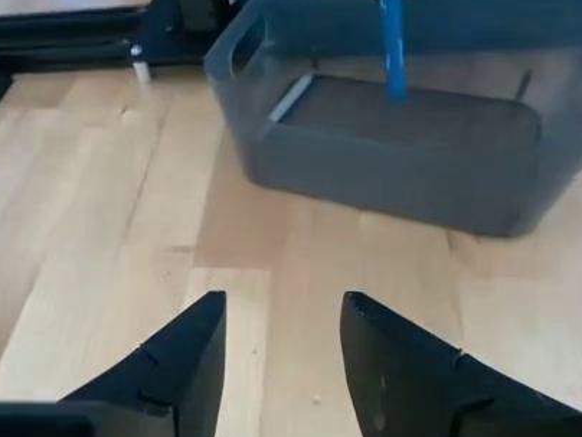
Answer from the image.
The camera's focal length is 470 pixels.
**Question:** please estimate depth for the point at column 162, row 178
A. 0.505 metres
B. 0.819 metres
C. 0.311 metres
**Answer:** C. 0.311 metres

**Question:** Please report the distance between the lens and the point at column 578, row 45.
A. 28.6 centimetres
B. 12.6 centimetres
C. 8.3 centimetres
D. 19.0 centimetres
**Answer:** A. 28.6 centimetres

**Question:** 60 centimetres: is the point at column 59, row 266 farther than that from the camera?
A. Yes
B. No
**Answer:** B. No

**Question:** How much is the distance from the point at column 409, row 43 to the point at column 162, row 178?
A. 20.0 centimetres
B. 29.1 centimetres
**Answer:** A. 20.0 centimetres

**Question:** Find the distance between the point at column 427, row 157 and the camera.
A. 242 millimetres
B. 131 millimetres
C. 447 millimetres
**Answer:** A. 242 millimetres

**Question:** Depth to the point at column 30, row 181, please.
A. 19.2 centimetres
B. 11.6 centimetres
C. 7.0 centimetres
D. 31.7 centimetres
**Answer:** D. 31.7 centimetres

